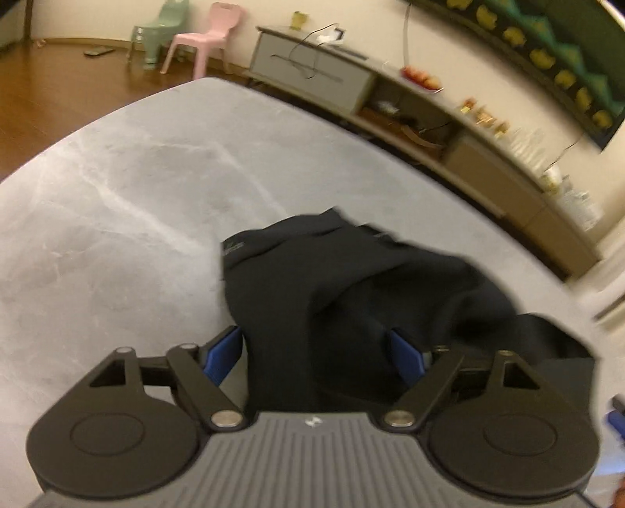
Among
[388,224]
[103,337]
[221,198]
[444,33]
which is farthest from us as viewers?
[444,33]

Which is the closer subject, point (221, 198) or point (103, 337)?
point (103, 337)

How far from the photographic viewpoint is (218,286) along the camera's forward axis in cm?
21.2

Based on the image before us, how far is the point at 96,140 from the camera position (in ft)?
0.852

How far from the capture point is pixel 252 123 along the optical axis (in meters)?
0.373

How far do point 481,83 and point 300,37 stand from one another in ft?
3.334

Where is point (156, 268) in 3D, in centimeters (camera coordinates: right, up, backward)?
(-12.5, -0.3, -20.2)

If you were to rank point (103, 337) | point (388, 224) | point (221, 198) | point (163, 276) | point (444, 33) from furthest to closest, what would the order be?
point (444, 33) > point (388, 224) > point (221, 198) > point (163, 276) > point (103, 337)

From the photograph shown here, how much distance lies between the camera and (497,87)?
3.862 ft

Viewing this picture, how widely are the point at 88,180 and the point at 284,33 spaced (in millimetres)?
1423

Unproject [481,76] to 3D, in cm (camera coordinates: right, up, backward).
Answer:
(91.4, 105.3, -118.0)

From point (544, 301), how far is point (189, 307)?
19.25 inches

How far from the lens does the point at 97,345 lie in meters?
0.152

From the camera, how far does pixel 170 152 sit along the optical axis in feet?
0.938

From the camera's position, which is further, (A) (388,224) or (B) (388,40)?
(B) (388,40)

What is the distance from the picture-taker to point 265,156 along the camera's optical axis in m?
0.332

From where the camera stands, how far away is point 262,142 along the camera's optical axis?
0.350 m

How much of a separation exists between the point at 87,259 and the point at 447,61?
1779mm

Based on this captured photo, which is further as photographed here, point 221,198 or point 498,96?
point 498,96

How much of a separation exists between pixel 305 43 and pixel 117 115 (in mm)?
1223

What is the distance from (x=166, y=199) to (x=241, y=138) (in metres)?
0.148

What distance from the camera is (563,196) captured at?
1.296 meters

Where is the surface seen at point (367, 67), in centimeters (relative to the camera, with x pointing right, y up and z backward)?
(23.2, 91.5, -111.7)
